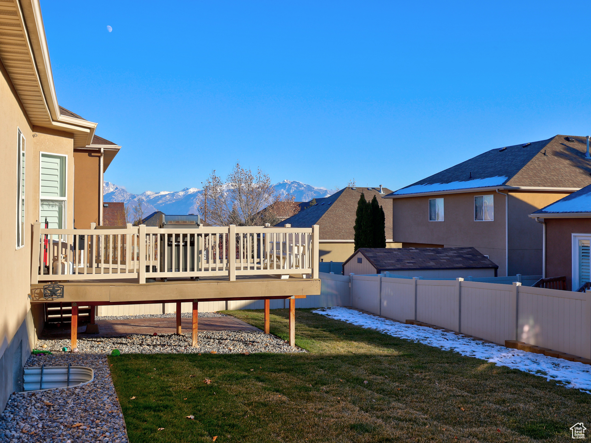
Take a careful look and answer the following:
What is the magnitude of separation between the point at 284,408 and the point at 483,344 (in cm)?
687

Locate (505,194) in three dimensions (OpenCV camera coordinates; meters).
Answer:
(8.97, -1.14, 19.80)

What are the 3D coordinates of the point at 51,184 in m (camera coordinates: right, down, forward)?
(-4.98, -0.76, 9.47)

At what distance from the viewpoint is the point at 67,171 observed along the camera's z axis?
31.9 feet

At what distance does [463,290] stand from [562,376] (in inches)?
174

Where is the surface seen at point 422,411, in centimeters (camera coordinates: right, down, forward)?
(169, 252, 615)

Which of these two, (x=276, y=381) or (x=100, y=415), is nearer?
(x=100, y=415)

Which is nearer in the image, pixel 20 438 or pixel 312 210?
pixel 20 438

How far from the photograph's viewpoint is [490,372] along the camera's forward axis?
842cm

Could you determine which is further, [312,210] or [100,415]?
[312,210]

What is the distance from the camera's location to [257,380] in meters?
7.51

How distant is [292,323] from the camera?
10391 millimetres

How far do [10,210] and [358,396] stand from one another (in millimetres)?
5336

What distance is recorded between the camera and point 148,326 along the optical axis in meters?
12.8

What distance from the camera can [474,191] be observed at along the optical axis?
21.1 metres

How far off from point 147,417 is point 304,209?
3628 centimetres

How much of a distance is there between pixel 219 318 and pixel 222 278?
16.9 feet

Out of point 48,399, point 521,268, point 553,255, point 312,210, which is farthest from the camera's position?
point 312,210

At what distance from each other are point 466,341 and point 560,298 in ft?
8.61

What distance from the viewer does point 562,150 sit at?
23.0 m

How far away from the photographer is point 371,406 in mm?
6324

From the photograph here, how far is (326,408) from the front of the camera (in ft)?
20.3

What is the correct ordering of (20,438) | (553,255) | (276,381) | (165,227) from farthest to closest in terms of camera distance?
1. (553,255)
2. (165,227)
3. (276,381)
4. (20,438)
